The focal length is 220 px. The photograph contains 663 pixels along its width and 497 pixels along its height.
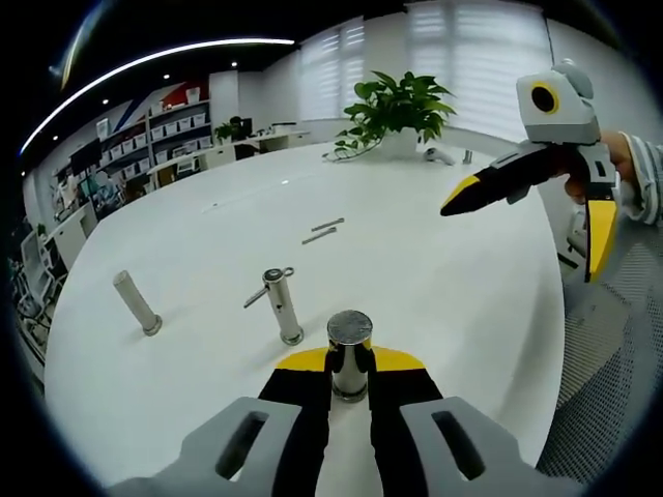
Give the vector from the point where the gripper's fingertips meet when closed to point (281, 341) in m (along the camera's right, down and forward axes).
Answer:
(-0.053, 0.009, 0.038)

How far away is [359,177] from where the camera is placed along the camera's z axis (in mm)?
516

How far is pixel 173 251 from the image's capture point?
0.845 ft

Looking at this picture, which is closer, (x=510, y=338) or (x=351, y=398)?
(x=351, y=398)

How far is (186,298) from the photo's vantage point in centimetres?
18.3

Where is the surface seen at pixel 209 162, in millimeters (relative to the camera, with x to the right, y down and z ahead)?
(-1684, -1128, 2156)

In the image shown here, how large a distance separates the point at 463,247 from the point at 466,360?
0.166 m

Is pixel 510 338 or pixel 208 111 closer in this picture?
pixel 510 338

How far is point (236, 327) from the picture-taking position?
0.161m

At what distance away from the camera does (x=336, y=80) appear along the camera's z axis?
2554 mm

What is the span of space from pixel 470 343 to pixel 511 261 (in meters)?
0.161

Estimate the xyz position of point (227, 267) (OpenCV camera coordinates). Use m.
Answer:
(-0.137, 0.016, 0.227)

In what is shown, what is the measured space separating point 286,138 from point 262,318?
3.179 metres

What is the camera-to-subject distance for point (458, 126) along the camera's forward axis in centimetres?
180.3

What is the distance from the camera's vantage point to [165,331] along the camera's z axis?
145 millimetres

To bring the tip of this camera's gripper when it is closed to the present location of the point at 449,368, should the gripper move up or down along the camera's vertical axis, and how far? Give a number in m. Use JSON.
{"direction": "down", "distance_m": 0.024}

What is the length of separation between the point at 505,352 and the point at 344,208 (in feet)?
0.993

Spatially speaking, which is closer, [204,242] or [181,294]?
[181,294]

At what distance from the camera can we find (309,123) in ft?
10.871

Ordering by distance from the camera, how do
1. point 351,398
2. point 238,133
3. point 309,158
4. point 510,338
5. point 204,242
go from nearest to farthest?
point 351,398 → point 510,338 → point 204,242 → point 309,158 → point 238,133

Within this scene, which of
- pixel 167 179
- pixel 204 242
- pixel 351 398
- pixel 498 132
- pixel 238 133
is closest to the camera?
pixel 351 398

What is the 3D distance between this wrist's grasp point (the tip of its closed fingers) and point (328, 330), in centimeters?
3.4

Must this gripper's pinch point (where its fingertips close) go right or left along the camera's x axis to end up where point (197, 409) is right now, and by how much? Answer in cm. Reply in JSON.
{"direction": "left", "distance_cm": 10.6}

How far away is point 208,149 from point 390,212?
2.808m

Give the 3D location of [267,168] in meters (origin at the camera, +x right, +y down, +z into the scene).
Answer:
(-0.264, -0.286, 0.665)

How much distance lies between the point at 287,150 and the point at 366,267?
3.269ft

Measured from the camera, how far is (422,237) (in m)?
0.279
